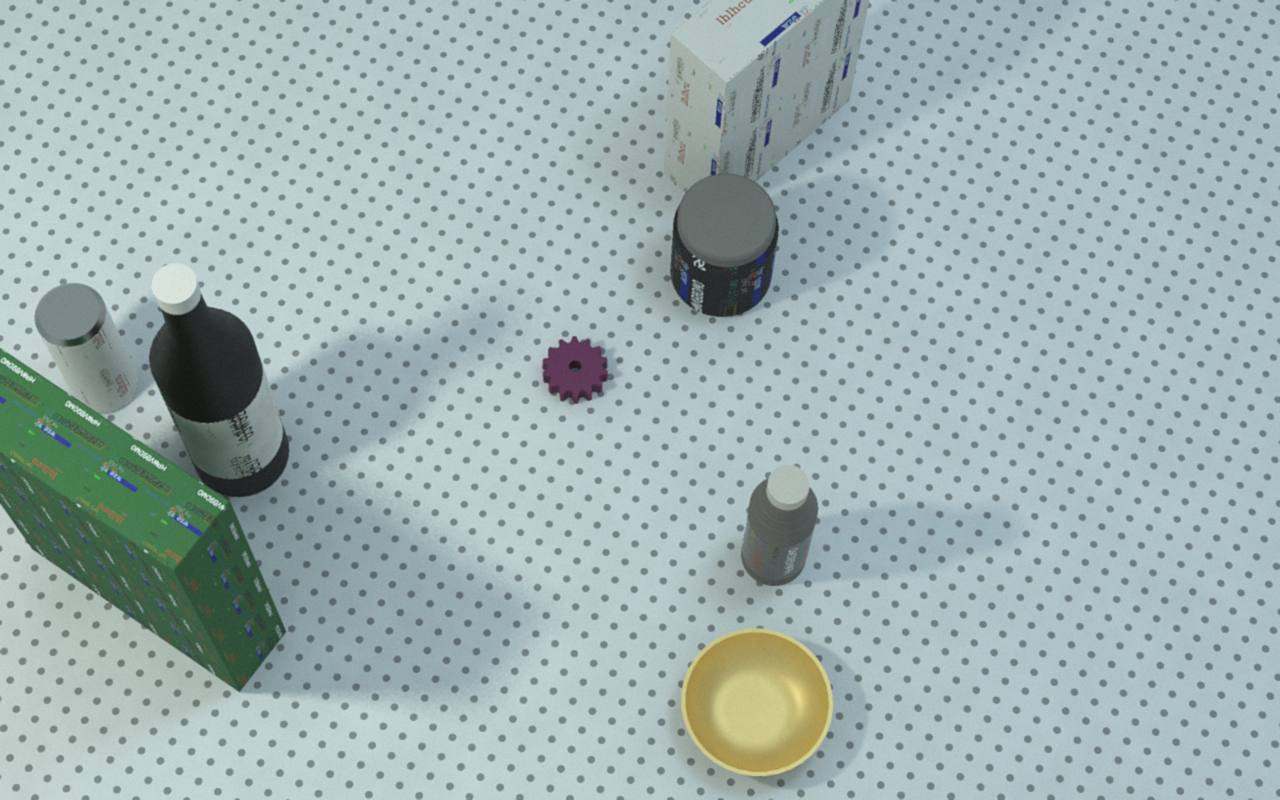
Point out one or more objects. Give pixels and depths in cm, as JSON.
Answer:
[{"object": "can", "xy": [86, 346], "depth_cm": 166.0}, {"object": "bowl", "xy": [757, 702], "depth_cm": 168.2}]

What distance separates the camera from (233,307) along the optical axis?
71.29 inches

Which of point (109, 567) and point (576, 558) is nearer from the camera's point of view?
point (109, 567)

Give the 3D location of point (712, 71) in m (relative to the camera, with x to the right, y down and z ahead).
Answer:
(0.054, -0.245, 1.659)

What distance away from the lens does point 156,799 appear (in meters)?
1.650

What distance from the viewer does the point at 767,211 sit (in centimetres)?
173.8

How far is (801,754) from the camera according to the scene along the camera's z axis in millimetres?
1648

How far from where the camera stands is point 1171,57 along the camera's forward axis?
1919mm

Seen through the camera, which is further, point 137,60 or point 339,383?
point 137,60

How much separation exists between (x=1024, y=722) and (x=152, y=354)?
0.702 metres

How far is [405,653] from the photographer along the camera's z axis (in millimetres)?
1697

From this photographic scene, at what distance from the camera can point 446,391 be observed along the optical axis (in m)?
1.784

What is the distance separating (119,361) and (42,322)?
8.1cm

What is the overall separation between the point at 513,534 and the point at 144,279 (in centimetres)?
37.7

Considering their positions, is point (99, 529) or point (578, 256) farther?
point (578, 256)

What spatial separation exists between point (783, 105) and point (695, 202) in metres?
0.116

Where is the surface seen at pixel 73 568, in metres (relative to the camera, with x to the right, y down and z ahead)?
(-0.427, 0.127, 1.676)

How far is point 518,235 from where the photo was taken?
1841mm
